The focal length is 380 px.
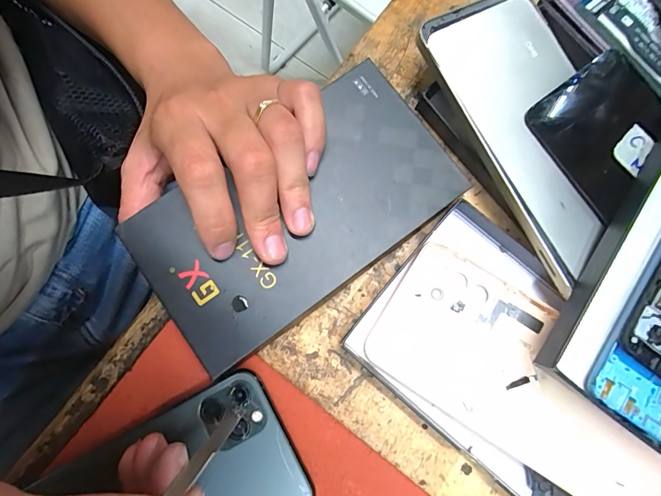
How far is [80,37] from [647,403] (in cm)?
42.2

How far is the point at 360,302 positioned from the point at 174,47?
0.200 metres

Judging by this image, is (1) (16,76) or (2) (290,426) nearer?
(2) (290,426)

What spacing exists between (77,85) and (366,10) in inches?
16.44

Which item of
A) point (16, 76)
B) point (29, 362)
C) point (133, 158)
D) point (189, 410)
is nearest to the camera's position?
point (189, 410)

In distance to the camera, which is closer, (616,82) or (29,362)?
(616,82)

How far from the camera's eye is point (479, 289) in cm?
20.9

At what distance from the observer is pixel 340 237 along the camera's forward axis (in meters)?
0.200

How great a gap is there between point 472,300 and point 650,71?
0.524 feet

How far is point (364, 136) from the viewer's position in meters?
0.210

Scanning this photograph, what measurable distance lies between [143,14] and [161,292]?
189 mm

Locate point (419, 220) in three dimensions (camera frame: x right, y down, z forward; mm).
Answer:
(47, -15, 203)

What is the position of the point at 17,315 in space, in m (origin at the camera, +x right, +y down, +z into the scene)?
(-0.256, 0.056, 0.314)

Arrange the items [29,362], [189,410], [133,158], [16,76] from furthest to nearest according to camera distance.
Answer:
[29,362]
[16,76]
[133,158]
[189,410]

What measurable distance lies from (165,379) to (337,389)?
0.090m

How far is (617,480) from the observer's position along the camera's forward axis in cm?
19.1

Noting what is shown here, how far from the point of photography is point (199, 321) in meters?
0.191

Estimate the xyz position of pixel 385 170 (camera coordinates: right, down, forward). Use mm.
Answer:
(29, -41, 206)

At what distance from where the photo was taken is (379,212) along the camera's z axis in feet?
0.663

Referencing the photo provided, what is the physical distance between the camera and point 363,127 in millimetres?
210

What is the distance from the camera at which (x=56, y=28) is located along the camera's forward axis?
0.935 feet

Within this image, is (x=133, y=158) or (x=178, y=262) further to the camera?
(x=133, y=158)

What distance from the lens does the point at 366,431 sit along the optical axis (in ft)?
0.667
